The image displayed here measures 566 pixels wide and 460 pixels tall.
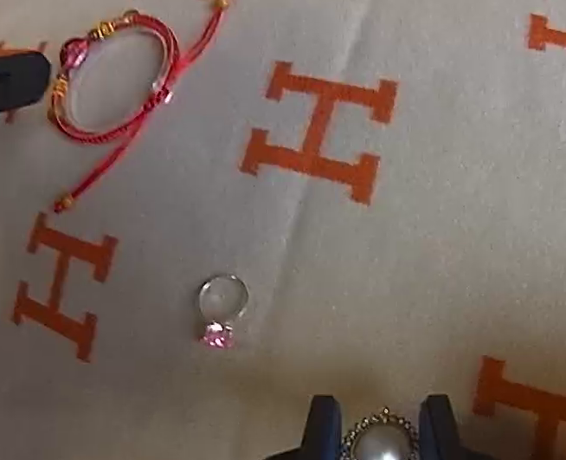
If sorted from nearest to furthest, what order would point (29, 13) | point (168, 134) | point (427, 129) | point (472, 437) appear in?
point (472, 437)
point (427, 129)
point (168, 134)
point (29, 13)

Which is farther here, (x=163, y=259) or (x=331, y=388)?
(x=163, y=259)

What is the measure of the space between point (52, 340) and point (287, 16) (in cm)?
14.8

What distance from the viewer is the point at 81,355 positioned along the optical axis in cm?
17.6

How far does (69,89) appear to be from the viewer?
21.5 cm

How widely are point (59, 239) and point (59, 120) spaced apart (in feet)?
0.169

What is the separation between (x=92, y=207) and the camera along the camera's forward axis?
19.2cm

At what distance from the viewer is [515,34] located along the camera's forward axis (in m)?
0.162

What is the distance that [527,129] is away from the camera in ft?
0.497

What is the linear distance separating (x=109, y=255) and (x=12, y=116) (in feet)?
0.330

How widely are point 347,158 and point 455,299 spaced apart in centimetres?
5.6

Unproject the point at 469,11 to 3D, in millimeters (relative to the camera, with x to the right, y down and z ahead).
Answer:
(63, -80, 170)

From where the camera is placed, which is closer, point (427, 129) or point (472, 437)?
point (472, 437)

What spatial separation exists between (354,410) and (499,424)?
1.64 inches

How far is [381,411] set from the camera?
0.141 meters

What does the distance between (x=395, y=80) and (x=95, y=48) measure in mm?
135

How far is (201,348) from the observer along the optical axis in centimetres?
16.3

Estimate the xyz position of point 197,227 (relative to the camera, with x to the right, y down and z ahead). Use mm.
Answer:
(-28, -1, 175)

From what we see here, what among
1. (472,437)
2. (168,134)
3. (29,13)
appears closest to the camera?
(472,437)

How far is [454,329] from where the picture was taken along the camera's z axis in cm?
14.1

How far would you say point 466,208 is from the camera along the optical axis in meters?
0.150

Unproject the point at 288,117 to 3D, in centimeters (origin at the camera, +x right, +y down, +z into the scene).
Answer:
(0.1, -3.8, 17.7)

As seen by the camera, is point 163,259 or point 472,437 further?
point 163,259
